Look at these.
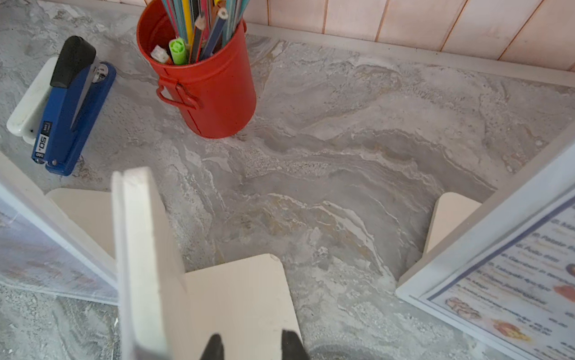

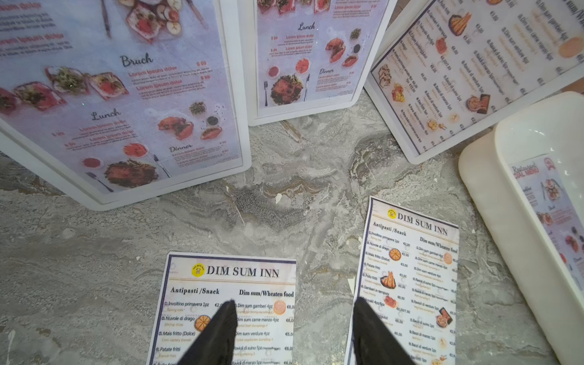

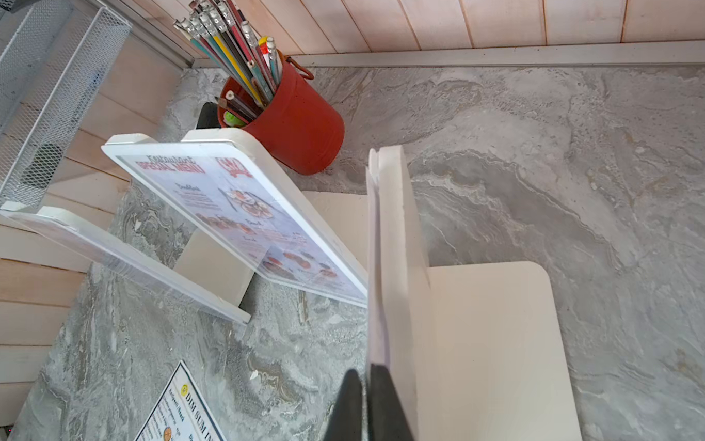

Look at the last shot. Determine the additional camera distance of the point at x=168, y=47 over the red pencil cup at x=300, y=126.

0.341 metres

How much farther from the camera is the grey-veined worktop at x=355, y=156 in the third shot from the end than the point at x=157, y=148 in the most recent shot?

0.112 metres

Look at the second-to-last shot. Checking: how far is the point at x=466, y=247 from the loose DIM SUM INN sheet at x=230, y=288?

0.317 metres

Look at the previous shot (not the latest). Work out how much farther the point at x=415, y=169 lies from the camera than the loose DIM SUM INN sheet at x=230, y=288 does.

0.087 metres

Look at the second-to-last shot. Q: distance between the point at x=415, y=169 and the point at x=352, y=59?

0.173 metres

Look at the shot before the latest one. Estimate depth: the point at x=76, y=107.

0.143 metres

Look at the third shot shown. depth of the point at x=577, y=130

0.284 metres

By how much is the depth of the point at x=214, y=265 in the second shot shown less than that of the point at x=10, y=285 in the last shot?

0.412 metres

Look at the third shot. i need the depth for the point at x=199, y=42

0.329 metres

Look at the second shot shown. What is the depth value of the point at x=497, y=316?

0.283 metres

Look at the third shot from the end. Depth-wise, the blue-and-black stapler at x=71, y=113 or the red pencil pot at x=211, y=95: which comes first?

the red pencil pot

